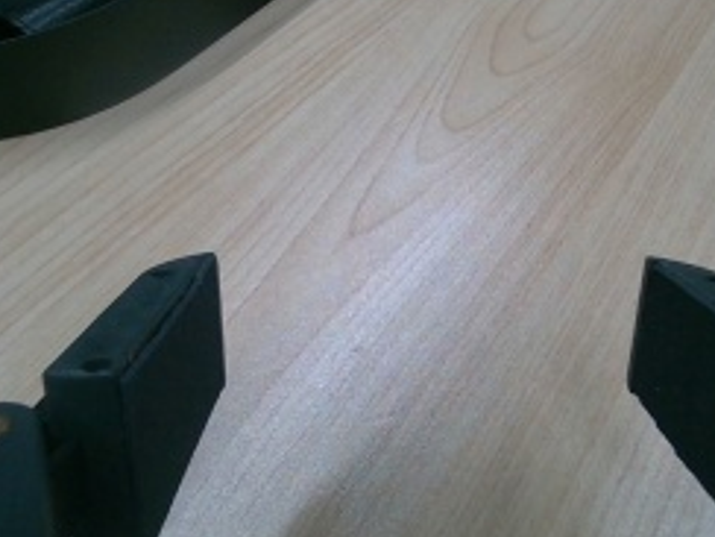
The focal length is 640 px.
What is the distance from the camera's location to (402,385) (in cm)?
13.5

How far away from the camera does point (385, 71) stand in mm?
201

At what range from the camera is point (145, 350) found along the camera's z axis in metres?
0.074

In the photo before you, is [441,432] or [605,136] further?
[605,136]

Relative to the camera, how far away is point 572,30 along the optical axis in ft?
0.672

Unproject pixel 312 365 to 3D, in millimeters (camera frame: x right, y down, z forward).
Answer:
(-10, 21, 140)

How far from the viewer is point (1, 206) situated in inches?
7.08

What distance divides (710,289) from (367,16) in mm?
171

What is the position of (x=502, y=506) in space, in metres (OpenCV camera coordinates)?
(0.027, 0.044, 0.118)

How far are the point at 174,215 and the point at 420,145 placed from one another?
7.0 cm

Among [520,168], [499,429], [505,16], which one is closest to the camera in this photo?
[499,429]

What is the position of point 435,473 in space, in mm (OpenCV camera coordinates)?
(15, 40, 123)

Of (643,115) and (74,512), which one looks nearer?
(74,512)

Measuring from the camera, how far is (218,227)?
0.168 m

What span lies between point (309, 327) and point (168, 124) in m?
0.089

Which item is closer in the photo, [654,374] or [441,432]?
[654,374]

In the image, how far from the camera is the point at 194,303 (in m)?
0.088

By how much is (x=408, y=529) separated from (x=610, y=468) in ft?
0.132

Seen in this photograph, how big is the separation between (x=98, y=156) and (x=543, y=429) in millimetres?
146

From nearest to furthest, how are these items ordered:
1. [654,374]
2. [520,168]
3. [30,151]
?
[654,374] < [520,168] < [30,151]

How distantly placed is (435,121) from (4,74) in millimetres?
124

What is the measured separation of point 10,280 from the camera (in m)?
0.163

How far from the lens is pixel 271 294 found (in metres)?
0.153
